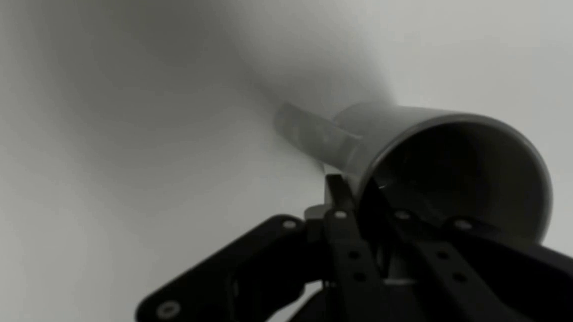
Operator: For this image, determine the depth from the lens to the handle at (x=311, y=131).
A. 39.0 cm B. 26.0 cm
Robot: B
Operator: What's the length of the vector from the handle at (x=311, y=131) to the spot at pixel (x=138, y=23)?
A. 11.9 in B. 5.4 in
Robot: B
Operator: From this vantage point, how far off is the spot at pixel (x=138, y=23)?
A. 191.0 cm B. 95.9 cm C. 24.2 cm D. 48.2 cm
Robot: C
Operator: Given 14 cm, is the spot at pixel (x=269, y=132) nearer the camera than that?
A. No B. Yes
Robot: A
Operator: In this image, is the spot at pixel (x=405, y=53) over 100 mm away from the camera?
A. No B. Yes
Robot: B
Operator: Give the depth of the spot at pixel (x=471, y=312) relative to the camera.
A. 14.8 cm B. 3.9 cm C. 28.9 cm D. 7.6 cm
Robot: D
